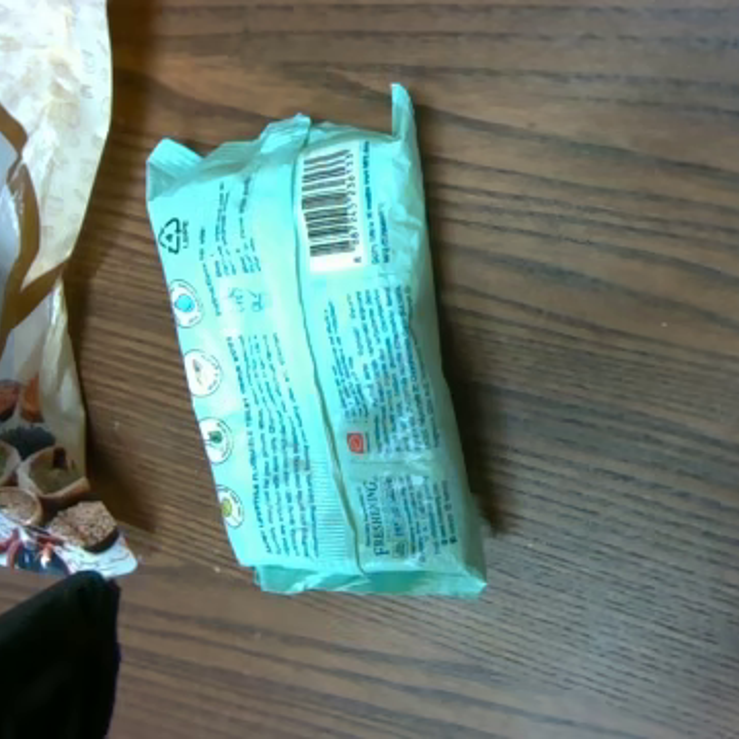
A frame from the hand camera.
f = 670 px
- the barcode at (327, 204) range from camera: 153 mm.
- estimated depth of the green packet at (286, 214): 157 mm.
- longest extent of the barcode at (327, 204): 24 mm.
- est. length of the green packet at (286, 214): 124 mm.
